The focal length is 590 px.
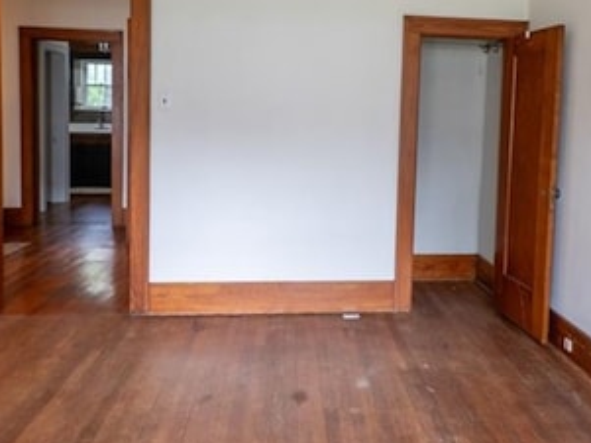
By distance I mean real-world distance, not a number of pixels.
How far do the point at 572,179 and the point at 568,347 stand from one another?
0.94 metres

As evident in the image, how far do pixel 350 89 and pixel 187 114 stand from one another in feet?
3.45

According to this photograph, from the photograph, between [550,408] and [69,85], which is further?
[69,85]

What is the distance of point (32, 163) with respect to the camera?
656 cm

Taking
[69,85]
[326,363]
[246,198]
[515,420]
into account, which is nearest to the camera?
[515,420]

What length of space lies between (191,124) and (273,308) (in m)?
1.31

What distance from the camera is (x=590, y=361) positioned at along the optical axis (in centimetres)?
303

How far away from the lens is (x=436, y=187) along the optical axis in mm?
4740

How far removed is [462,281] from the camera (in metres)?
4.80

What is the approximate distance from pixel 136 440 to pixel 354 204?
1.95m

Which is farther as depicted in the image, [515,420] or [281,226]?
[281,226]

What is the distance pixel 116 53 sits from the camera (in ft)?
20.3

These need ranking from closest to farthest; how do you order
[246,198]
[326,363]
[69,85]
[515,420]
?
[515,420] < [326,363] < [246,198] < [69,85]

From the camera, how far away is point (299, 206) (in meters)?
3.93

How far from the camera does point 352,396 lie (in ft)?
9.56

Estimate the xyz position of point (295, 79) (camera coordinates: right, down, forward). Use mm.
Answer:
(7, -923, 3768)

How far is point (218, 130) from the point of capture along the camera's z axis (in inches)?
150

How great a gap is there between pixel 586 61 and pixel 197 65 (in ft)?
7.60

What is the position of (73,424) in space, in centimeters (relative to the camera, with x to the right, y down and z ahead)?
(-92, 84, 275)

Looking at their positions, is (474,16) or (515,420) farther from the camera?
(474,16)

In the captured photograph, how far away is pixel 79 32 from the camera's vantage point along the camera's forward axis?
607cm

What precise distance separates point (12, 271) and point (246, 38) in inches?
109

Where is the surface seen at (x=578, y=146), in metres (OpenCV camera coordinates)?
(1.58, -0.42, 3.14)
